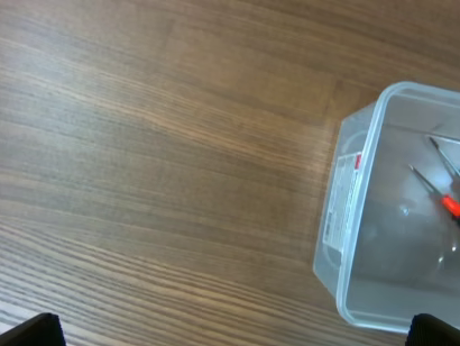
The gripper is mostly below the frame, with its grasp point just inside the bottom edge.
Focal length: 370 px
fingertip-to-container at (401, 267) distance: 33 cm.
